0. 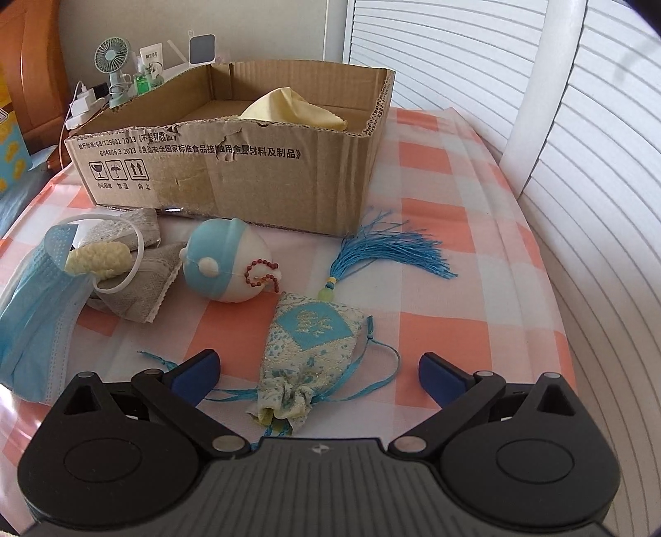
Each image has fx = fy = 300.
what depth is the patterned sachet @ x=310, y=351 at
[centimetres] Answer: 13.6
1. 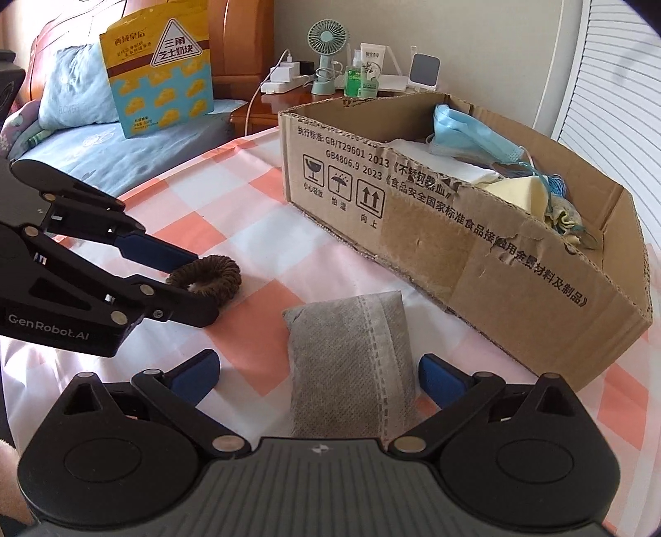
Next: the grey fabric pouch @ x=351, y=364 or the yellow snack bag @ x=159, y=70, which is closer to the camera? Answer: grey fabric pouch
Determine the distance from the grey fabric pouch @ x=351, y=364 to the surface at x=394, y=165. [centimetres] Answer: 10.2
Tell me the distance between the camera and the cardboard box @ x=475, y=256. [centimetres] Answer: 13.7
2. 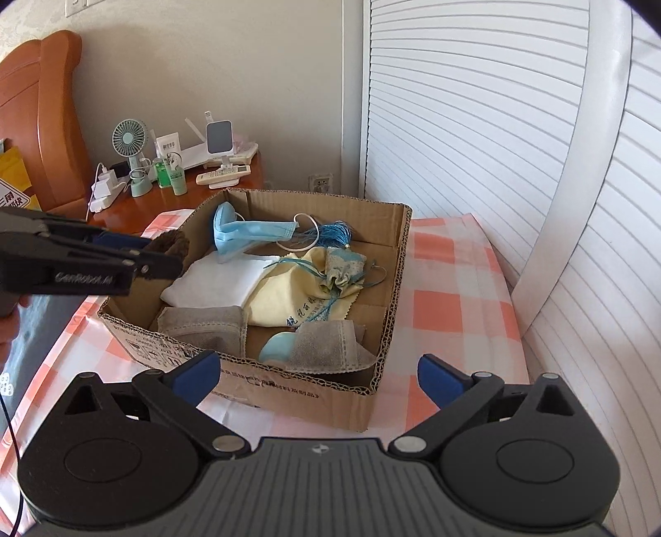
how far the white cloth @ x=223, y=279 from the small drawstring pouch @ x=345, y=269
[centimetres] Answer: 13.6
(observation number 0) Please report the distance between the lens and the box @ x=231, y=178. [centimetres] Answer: 18.1
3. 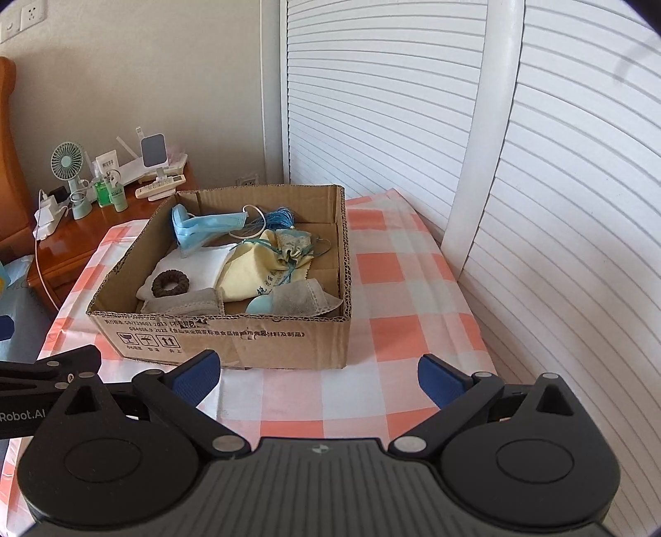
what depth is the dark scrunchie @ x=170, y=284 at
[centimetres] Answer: 33.6
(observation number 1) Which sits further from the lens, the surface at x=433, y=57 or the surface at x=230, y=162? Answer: surface at x=433, y=57
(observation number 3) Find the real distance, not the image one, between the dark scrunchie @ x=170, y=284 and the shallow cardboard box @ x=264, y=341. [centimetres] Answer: 16.3
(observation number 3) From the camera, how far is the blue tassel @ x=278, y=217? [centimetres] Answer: 44.3
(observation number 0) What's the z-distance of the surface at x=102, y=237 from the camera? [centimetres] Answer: 17.7
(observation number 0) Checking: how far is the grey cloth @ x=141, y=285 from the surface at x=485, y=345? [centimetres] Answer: 19.6
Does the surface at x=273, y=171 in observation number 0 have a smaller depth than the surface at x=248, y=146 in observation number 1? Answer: yes
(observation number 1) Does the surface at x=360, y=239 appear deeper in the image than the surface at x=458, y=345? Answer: yes
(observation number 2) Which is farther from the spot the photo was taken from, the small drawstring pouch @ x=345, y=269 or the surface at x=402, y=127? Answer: surface at x=402, y=127
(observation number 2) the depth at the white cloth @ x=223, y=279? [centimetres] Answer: 33.5
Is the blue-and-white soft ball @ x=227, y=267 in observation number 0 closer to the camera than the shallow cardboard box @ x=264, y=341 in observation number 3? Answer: yes
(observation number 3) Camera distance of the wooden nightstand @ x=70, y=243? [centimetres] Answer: 55.1
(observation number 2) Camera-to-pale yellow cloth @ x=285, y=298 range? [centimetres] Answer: 28.3
